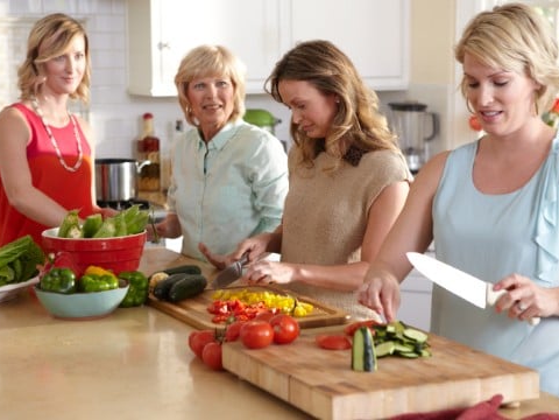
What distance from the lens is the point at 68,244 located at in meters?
2.99

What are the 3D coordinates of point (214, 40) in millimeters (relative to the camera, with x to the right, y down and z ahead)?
(-303, -794, 5342)

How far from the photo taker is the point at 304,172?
3.17 metres

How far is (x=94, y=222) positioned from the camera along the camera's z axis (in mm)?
3072

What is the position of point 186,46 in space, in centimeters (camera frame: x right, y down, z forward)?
(-43, -76, 526)

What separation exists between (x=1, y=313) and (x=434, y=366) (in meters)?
1.28

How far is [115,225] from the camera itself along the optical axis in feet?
10.2

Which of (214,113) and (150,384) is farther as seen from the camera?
(214,113)

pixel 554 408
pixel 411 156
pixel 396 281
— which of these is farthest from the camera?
pixel 411 156

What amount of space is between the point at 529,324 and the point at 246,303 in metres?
0.67

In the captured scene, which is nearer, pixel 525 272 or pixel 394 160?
pixel 525 272

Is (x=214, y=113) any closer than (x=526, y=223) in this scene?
No

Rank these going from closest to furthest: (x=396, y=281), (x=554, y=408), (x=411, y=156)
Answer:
(x=554, y=408)
(x=396, y=281)
(x=411, y=156)

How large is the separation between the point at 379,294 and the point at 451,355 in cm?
34

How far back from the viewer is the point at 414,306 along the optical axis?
511 cm

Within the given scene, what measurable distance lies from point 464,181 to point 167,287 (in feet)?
2.71

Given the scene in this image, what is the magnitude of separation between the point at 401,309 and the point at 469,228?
2.61 metres

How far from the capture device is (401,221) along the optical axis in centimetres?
268

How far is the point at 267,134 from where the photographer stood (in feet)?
12.2

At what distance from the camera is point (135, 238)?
3096 mm

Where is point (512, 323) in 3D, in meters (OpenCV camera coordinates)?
(0.51, 0.25, 2.50)

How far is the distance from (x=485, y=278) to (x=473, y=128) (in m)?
2.95

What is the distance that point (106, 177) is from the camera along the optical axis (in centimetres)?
516
